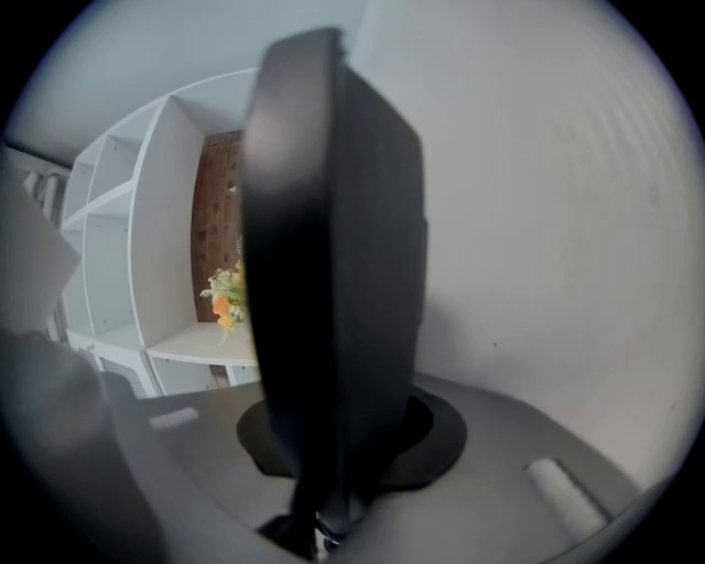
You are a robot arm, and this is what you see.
30 inches — is the surface at [238, 305] closer than that to the camera? Return a boolean.

True

Depth comparison between the surface at [218, 366] and the surface at [239, 355]: which is farther?

surface at [218, 366]

Who's farther from the camera here, the surface at [205, 284] or the surface at [236, 313]?

surface at [205, 284]

Under 13 inches from the camera, the surface at [235, 262]? Return a boolean.

False

What's the distance from my viewpoint to the surface at [207, 264] (inches)?

19.7

